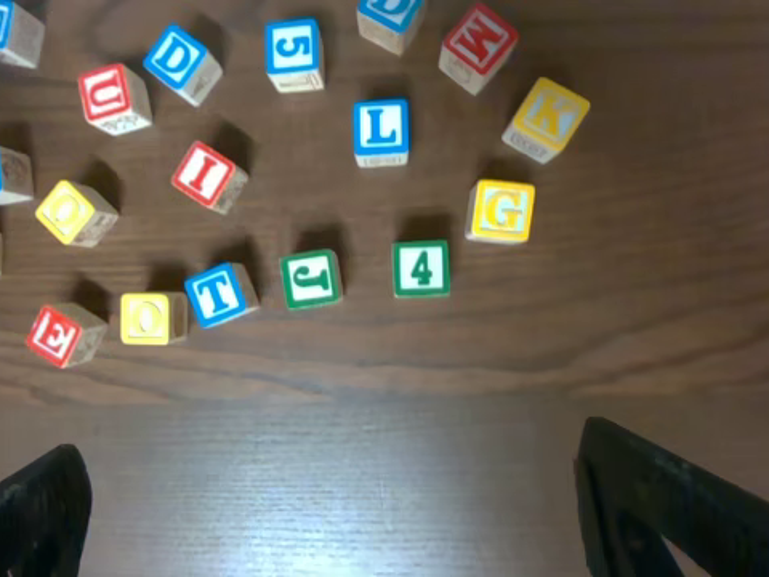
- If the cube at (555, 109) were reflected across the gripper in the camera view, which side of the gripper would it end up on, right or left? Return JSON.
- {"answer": "left"}
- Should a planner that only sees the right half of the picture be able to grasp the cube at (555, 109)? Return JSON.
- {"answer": "yes"}
